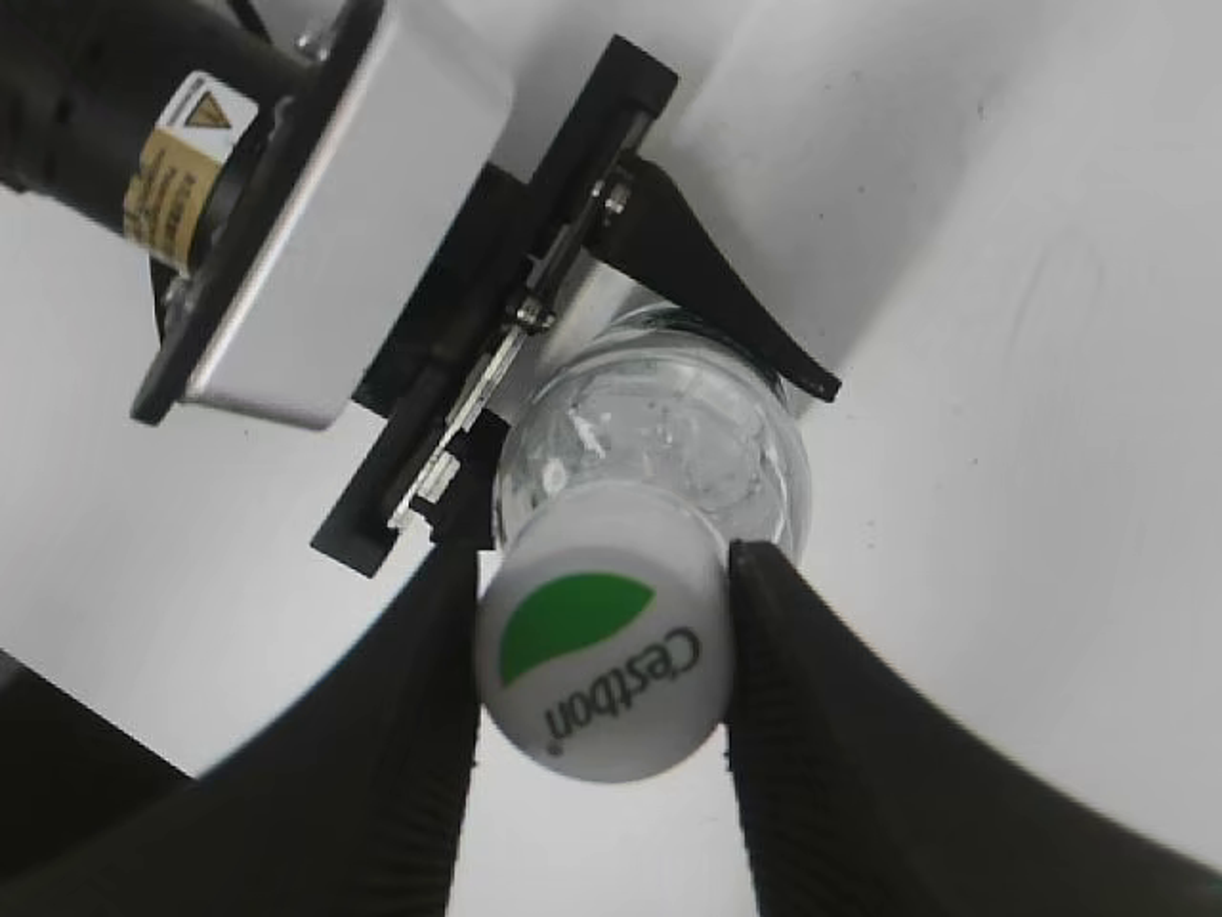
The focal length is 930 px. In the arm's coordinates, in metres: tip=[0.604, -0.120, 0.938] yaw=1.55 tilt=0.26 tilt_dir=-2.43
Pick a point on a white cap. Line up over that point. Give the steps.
White cap: at (602, 656)
Where the gripper would land: (606, 619)
Gap right in the picture ≈ 0.002 m
Gap up in the picture ≈ 0.003 m
Picture right, in the arm's axes = (cos(yaw), sin(yaw)) = (cos(1.55), sin(1.55)) = (0.021, 1.000)
Picture up, in the arm's axes = (-sin(yaw), cos(yaw)) = (-1.000, 0.021)
Move = gap right × picture right + gap up × picture up = 0.002 × (0.021, 1.000) + 0.003 × (-1.000, 0.021) = (-0.003, 0.002) m
Target = tip + move = (0.604, -0.120) + (-0.003, 0.002) = (0.601, -0.118) m
Distance to move = √((-0.003)² + 0.002²) = 0.004 m
Lined up already (within 0.02 m)? 0.004 < 0.02, so yes
